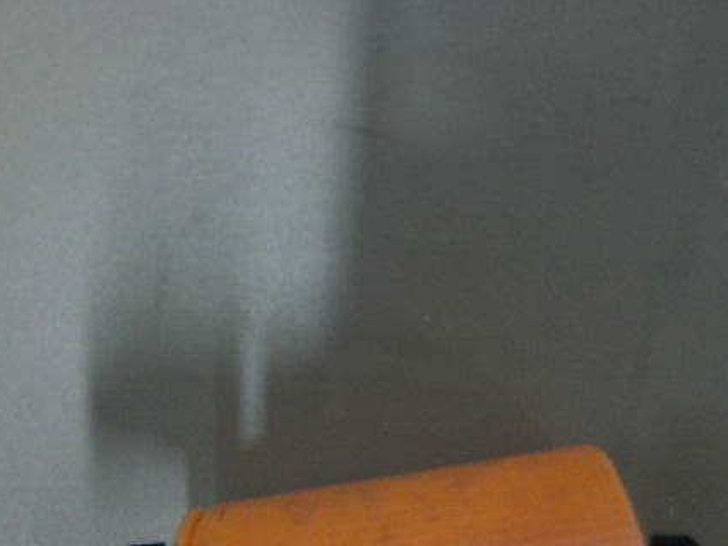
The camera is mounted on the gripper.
(1) How much distance separates the camera from the spot at pixel (615, 26)?
Solution: ~6.2 in
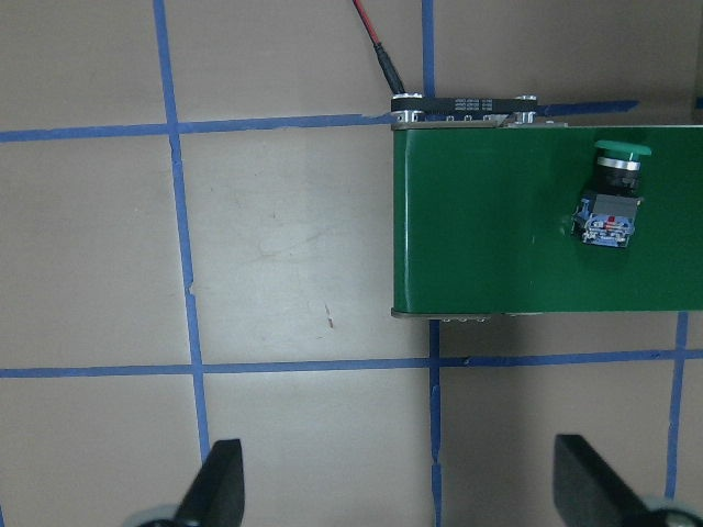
(2) How much distance separates the camera from the spot at pixel (338, 245)?
Solution: ~19.4 in
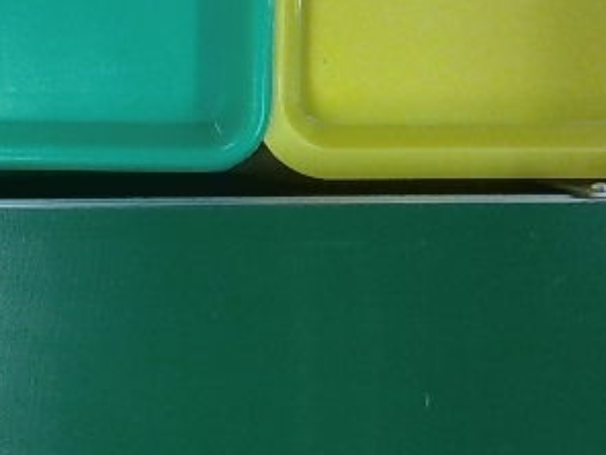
(3) How much distance separates the camera from the spot at pixel (177, 13)?
Solution: ~17.8 in
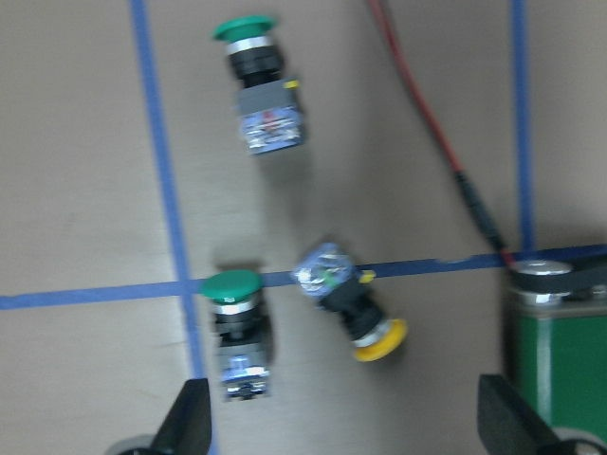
(4) How much distance separates the camera from the spot at pixel (385, 375)?
Solution: ~12.5 in
